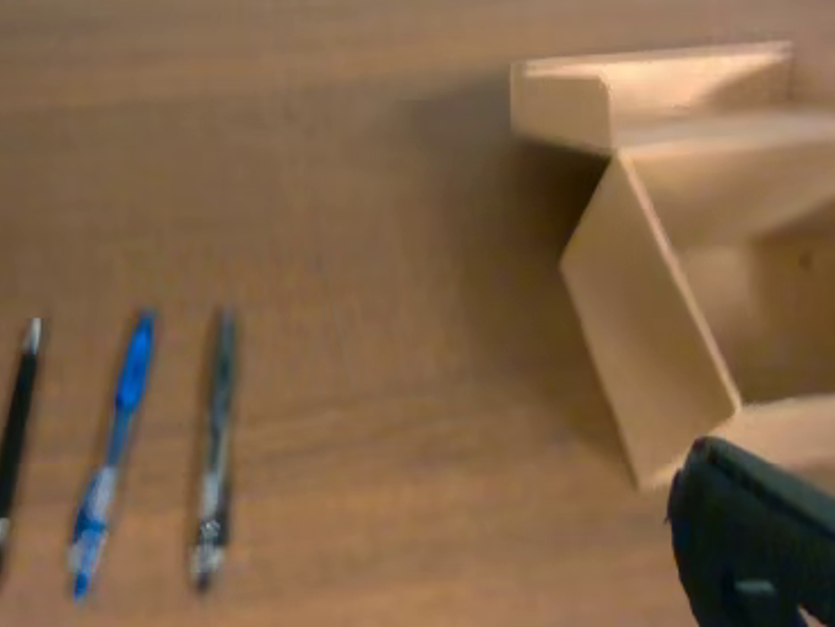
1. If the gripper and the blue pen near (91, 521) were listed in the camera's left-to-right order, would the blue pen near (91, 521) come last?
no
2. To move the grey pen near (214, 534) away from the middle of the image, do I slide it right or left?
left
